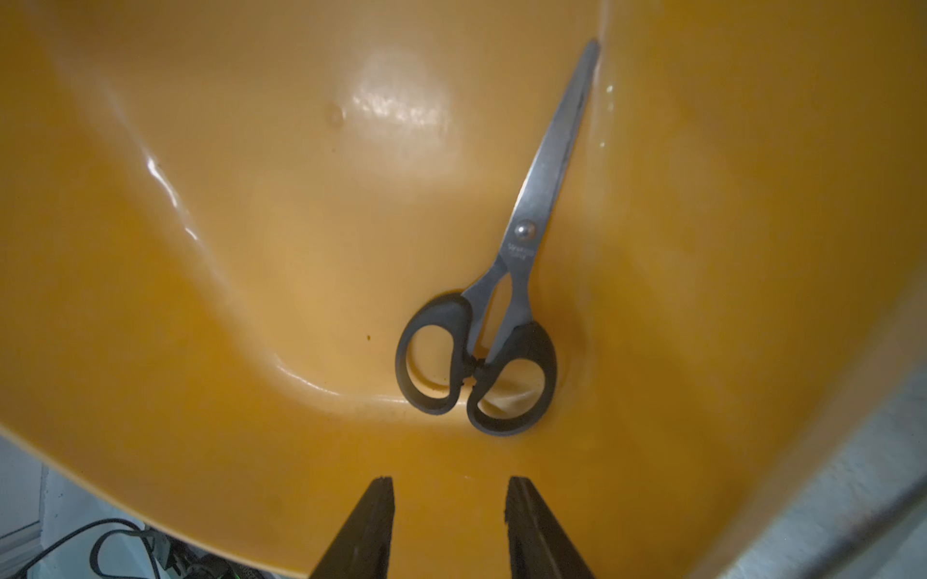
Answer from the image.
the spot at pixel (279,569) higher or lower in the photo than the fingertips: Lower.
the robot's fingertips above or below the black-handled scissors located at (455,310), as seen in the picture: Below.
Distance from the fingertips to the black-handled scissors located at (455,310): 0.052m.
